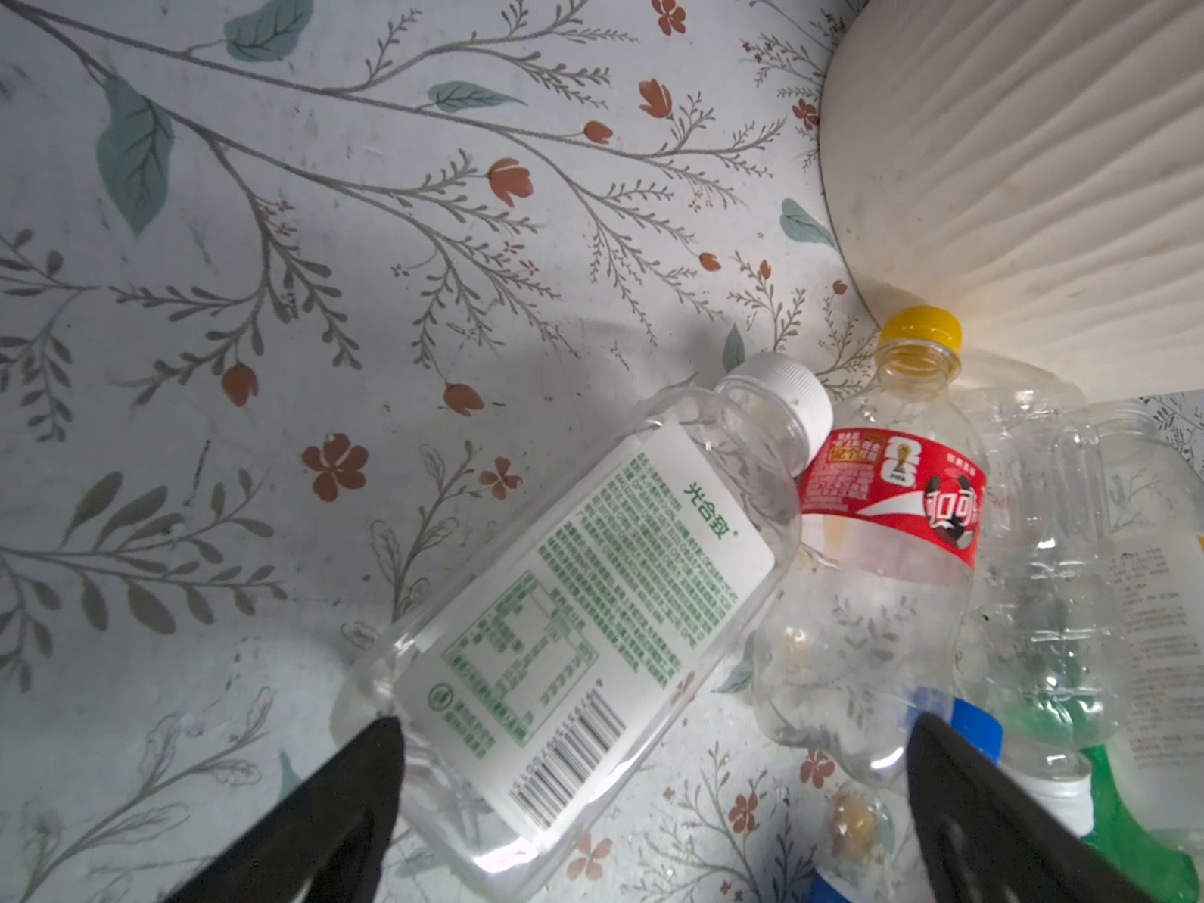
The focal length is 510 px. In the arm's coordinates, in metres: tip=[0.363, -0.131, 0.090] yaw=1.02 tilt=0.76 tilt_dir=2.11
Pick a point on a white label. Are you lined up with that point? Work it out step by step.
White label: at (574, 638)
Spot straight below the gripper: (590, 700)
Offset right in the image ≈ -0.005 m
Offset up in the image ≈ 0.013 m
Image right, in the arm's axes = (cos(yaw), sin(yaw)) = (cos(1.02), sin(1.02)) = (0.523, 0.852)
Image up, in the arm's axes = (-sin(yaw), cos(yaw)) = (-0.852, 0.523)
Move = offset right * image right + offset up * image up = -0.005 * (0.523, 0.852) + 0.013 * (-0.852, 0.523) = (-0.014, 0.003) m
Target = tip + move = (0.363, -0.131) + (-0.014, 0.003) = (0.349, -0.128) m
Length of the move = sqrt((-0.014)^2 + 0.003^2) = 0.014 m
Lined up (within 0.02 m)? 0.014 < 0.02, so yes
